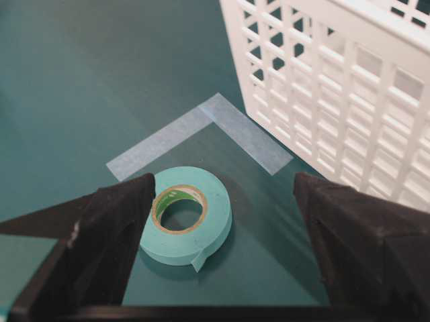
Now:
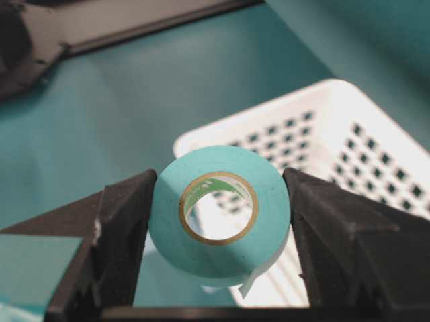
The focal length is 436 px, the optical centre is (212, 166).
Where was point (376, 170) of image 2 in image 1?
out of view
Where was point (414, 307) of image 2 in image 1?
on the gripper
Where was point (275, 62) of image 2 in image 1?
out of view
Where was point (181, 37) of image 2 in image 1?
out of view
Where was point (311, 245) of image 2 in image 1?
on the gripper
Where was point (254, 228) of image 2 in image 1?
moved
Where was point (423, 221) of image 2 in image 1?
on the gripper
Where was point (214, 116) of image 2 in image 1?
out of view
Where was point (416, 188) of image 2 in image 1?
out of view
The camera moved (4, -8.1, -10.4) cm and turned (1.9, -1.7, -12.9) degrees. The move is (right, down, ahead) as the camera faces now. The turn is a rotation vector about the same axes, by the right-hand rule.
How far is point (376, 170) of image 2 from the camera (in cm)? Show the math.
Same point in image 1: out of view, so can't triangulate
Depth by eye ≈ 32.2 cm
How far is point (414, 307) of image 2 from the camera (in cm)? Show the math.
Same point in image 1: it moves with the camera, so can't triangulate
Depth by eye ≈ 7.4 cm
